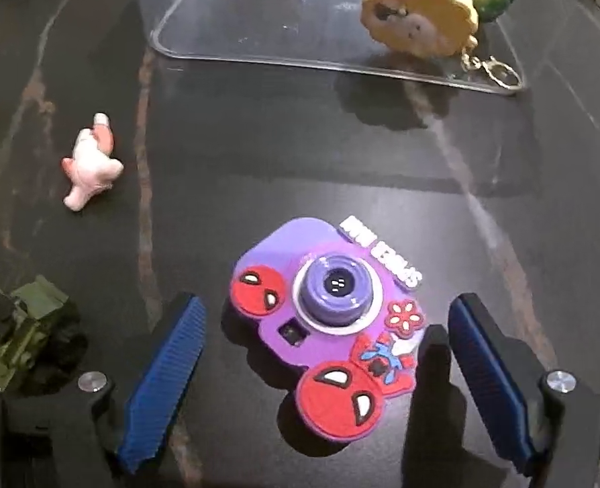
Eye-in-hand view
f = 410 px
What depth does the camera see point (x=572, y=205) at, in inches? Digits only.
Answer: 6.2
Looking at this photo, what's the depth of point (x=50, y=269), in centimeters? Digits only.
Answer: 13.4
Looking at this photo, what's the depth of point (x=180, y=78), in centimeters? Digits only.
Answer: 18.6
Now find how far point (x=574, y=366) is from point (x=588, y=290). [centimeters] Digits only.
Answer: 3.4
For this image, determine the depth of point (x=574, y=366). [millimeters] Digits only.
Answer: 122
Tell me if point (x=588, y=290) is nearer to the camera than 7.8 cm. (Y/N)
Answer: N
